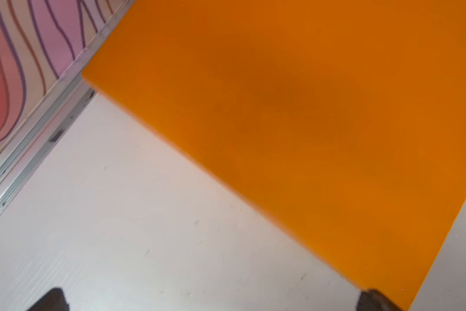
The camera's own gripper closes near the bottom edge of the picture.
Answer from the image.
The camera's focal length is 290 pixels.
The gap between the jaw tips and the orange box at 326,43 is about 173 millimeters.
